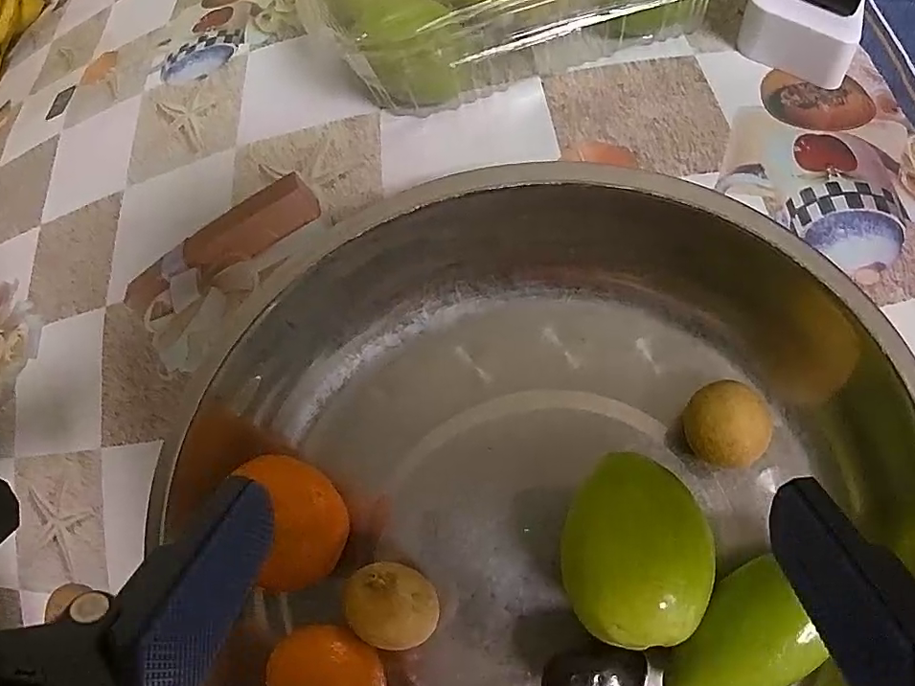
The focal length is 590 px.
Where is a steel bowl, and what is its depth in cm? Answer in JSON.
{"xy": [491, 331], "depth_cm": 18.4}
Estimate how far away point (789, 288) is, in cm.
15.6
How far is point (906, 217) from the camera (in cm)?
18.3
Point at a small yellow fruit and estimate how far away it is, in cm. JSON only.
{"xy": [724, 418], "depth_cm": 15.0}
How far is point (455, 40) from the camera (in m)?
0.19
